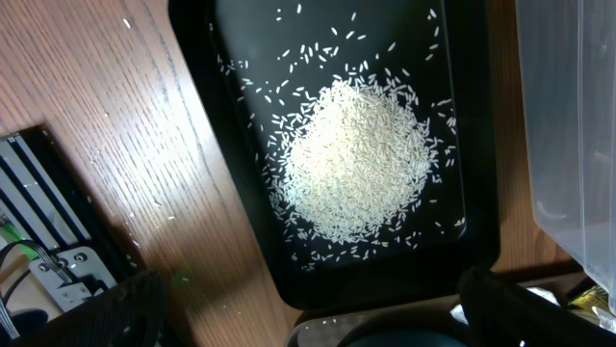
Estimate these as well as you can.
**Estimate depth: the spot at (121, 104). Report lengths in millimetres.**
252 millimetres

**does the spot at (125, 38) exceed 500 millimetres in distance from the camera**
no

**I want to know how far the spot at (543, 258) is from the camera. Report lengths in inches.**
11.8 inches

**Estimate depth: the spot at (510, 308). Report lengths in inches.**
2.9 inches

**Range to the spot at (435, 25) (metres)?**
0.222 metres

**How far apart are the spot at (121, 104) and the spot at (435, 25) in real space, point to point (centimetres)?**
25.0 centimetres

